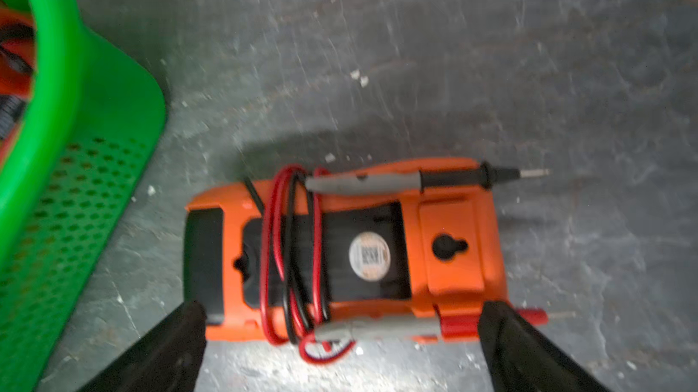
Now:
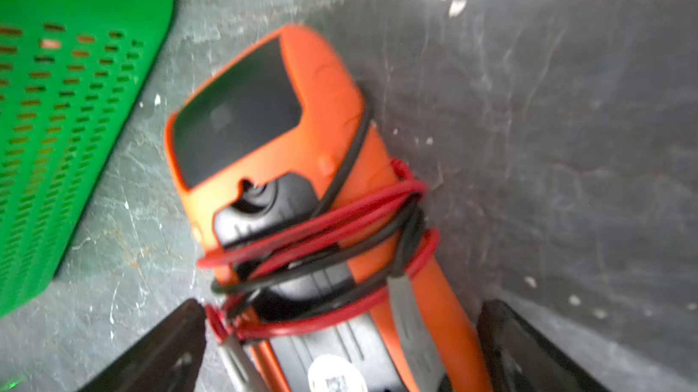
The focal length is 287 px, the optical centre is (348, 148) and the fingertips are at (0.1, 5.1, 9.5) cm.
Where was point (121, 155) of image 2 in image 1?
[112, 252]
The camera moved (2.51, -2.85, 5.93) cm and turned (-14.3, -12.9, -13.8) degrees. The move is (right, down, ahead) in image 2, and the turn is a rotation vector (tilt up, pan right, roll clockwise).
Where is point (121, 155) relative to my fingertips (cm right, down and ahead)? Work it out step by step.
Match in image 1: (112, 252)
Lens distortion: small
With the camera's turn undone = (112, 252) rotated by (14.3, 12.9, 13.8) degrees = (203, 126)
Disparity in x = 203 - 121 = 82 px
Pixels from centre = 203 - 348 = -145 px
Depth = (focal length · move right - pixels from centre · move ahead) / disparity = (287 · 2.51 - (-145) · 5.93) / 82 = (720.37 - (-859.85)) / 82 = 1580.22 / 82 = 19.3 cm
Right of the camera = (x - centre x) · depth / focal length = (121 - 348) · 19.3 / 287 = -15.3 cm
Down from the camera = (y - centre y) · depth / focal length = (155 - 148) · 19.3 / 287 = 0.5 cm
From the fingertips = (right, down, depth) - fingertips = (-15.3, 0.5, 19.3) - (0.1, 5.1, 9.5) = (-15.4, -4.6, 9.8) cm
If I closed now, would that point be between the fingertips? no
